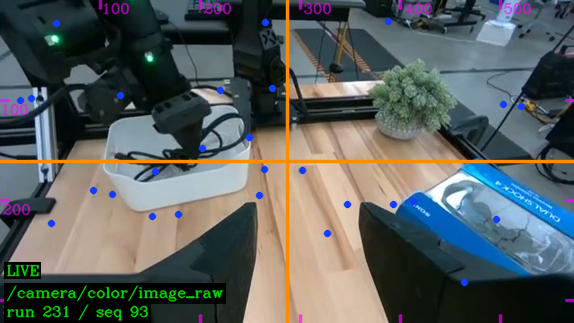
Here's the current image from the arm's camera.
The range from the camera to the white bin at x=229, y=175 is 428 mm.
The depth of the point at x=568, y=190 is 1740 mm.
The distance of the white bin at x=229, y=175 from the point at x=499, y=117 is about 2749 mm.
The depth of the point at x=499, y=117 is 2399 mm.
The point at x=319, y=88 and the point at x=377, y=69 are 2551 mm apart.
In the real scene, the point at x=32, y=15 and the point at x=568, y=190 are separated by 2459 mm, point to point.
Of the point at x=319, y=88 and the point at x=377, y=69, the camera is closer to the point at x=319, y=88.
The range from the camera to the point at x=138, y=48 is 302 mm.
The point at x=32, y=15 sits 229 mm from the camera.
